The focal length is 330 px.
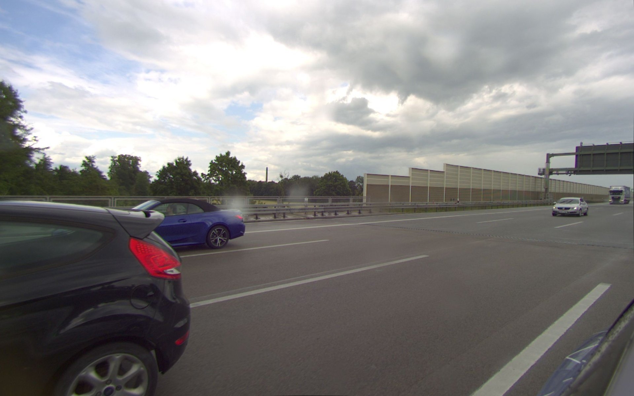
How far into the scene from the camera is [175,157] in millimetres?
45419

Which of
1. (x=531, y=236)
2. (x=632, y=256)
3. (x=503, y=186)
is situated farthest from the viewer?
(x=503, y=186)

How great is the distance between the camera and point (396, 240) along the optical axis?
419 inches

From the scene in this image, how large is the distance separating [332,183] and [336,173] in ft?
9.54

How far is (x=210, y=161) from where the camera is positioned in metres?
52.1

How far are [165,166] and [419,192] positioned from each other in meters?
33.9

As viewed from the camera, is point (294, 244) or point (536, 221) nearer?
point (294, 244)

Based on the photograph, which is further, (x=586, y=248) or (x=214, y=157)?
(x=214, y=157)

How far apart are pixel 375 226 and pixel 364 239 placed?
494cm

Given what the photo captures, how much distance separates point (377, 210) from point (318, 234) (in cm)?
1597

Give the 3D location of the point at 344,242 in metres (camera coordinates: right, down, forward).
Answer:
(0.99, 1.44, 10.19)

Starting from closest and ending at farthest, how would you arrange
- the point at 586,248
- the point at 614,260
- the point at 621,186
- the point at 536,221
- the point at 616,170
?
the point at 614,260 < the point at 586,248 < the point at 536,221 < the point at 616,170 < the point at 621,186

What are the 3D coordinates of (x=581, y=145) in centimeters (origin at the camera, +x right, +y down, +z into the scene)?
(5286, -915, 6432)

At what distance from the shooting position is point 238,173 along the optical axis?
169 feet

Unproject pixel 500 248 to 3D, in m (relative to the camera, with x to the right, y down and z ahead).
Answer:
(5.23, 1.45, 9.11)

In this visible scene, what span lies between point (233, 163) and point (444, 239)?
45.7m

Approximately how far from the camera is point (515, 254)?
8.13 metres

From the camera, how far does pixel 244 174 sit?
53.6m

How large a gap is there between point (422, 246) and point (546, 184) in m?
73.1

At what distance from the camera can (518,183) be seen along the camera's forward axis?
2400 inches

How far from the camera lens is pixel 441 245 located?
31.9 feet

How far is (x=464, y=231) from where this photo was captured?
13.6 m

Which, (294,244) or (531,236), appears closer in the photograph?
(294,244)
